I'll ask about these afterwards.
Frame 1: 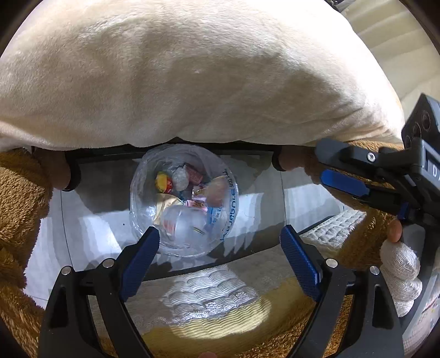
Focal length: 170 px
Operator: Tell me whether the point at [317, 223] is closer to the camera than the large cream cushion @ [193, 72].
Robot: No
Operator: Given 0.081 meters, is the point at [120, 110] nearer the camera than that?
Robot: No
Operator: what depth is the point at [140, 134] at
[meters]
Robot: 0.156 meters
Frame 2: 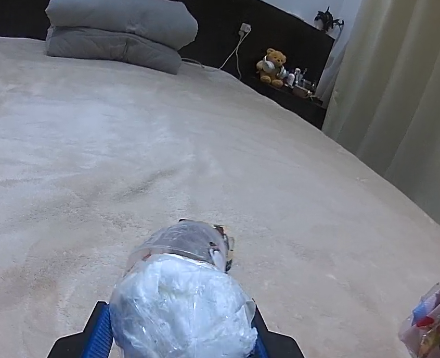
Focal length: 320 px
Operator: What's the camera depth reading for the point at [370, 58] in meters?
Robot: 1.832 meters
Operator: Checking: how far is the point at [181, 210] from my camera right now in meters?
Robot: 0.372 meters
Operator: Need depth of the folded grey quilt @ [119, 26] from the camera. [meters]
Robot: 1.250 meters
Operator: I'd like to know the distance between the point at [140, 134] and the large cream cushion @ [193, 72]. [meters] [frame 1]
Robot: 0.094 meters
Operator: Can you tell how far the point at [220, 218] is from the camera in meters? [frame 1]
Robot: 0.434 meters
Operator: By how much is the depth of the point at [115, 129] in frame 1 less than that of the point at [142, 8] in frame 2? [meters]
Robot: 1.153 meters
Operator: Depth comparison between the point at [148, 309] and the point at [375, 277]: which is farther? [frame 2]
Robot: The point at [375, 277]
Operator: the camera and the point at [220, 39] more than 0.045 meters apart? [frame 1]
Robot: Yes
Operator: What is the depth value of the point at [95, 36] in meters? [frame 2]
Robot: 1.225 meters
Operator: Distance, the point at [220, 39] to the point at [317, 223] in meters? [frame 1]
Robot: 0.832 meters
